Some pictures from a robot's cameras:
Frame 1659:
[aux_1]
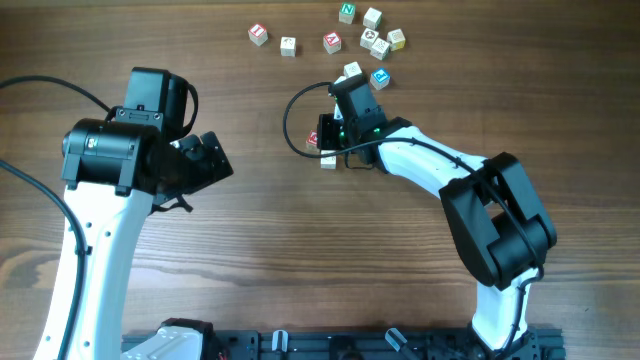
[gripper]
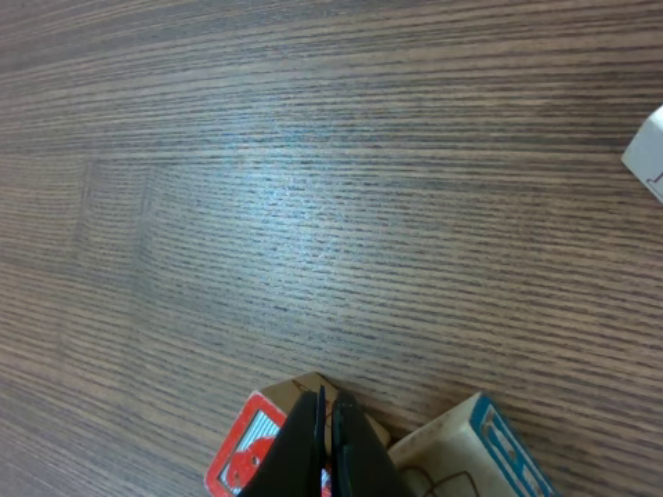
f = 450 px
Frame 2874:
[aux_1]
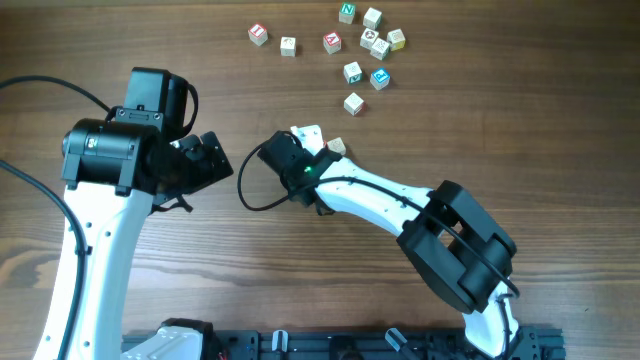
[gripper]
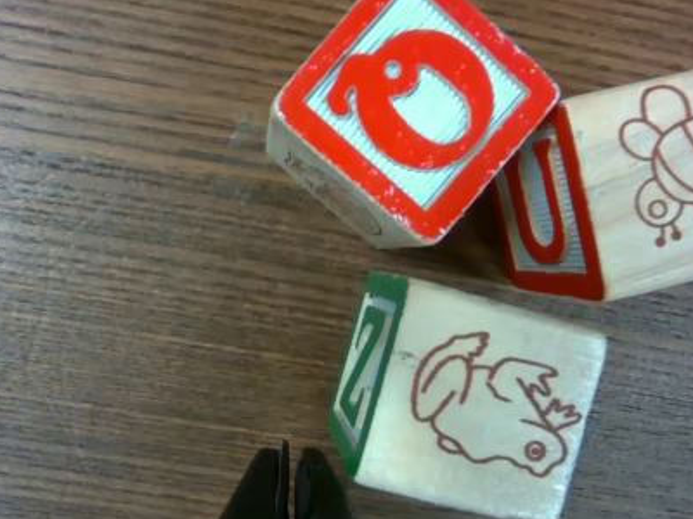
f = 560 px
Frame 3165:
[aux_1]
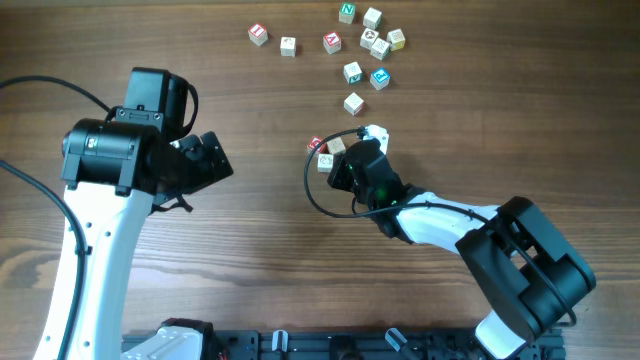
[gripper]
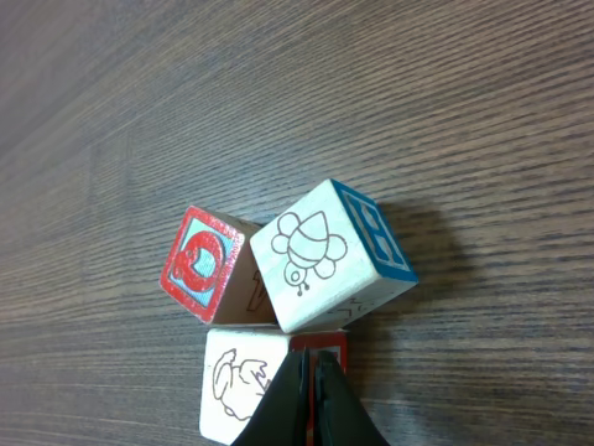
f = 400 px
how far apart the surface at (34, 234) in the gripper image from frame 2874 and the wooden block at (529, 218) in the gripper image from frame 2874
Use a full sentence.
The 3D distance between the surface at (34, 234) in the gripper image from frame 2874 and the wooden block at (529, 218) in the gripper image from frame 2874 comes to 88 millimetres.

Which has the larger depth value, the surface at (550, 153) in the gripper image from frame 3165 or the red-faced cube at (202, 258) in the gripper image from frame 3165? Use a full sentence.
Measured from the camera, the farther of the surface at (550, 153) in the gripper image from frame 3165 and the red-faced cube at (202, 258) in the gripper image from frame 3165 is the red-faced cube at (202, 258) in the gripper image from frame 3165.

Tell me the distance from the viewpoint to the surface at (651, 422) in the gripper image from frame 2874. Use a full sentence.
From the look of it, the surface at (651, 422) in the gripper image from frame 2874 is 118 millimetres from the camera.

